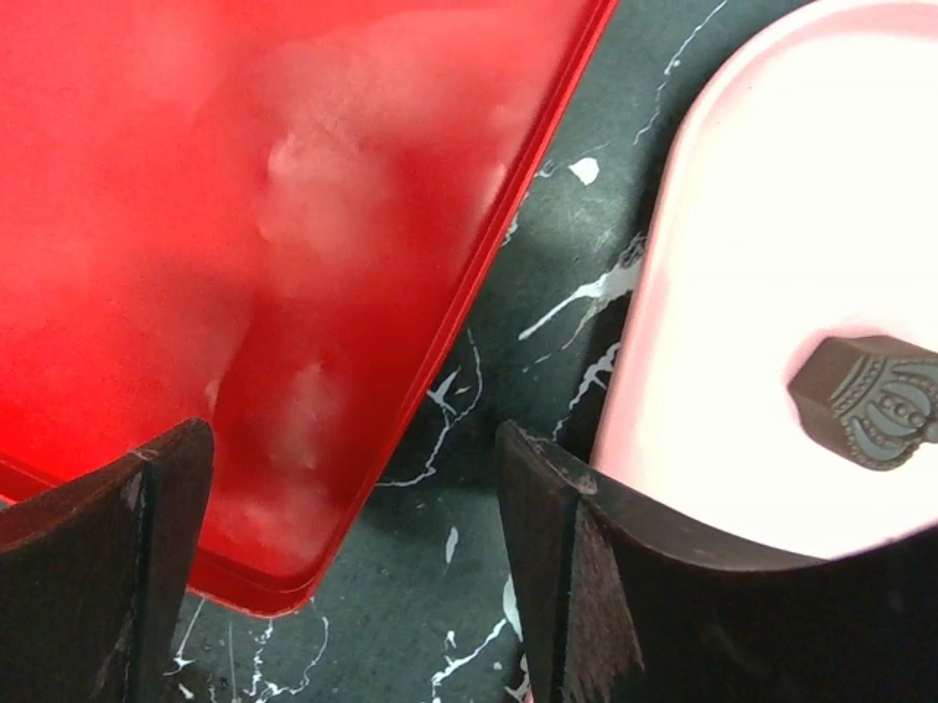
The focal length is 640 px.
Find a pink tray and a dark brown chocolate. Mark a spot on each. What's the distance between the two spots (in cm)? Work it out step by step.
Pink tray: pixel (828, 227), depth ≈ 12.9 cm
Dark brown chocolate: pixel (877, 388), depth ≈ 12.3 cm
Offset across the image ≈ 3.3 cm
Depth offset = 12.9 − 12.3 = 0.6 cm
Total distance = √(offset across the image² + depth offset²) = √(3.3² + 0.6²) = 3.4 cm
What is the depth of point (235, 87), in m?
0.14
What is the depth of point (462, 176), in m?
0.14
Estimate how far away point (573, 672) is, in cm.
9.1
